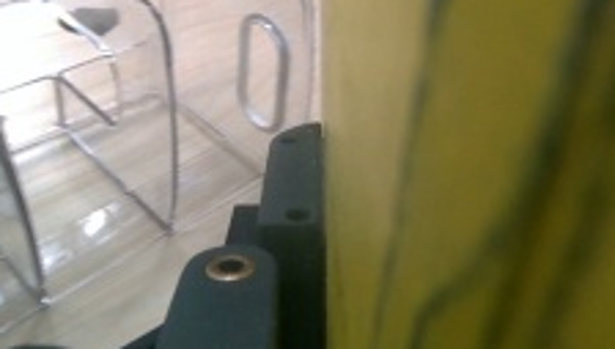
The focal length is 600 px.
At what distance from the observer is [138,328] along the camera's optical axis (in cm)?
31.1

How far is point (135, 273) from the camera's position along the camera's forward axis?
33.5 centimetres

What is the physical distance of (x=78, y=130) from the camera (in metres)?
0.412

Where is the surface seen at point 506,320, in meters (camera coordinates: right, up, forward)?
(0.016, -0.012, 0.048)

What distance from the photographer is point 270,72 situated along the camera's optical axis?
14.16 inches

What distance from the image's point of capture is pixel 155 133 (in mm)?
423

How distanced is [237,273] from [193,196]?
0.310 meters

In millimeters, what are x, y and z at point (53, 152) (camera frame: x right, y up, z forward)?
(-167, 15, 391)

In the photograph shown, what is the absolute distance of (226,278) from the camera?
81mm

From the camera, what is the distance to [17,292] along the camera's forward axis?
12.32 inches

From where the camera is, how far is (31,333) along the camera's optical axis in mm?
298

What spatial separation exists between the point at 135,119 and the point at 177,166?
7.2cm

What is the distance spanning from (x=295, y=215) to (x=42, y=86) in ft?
1.308

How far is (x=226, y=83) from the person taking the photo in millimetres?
395

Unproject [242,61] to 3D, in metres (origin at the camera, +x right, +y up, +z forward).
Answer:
(-0.040, 0.071, 0.371)

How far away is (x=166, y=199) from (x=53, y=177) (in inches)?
2.82

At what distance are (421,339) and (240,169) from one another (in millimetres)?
356
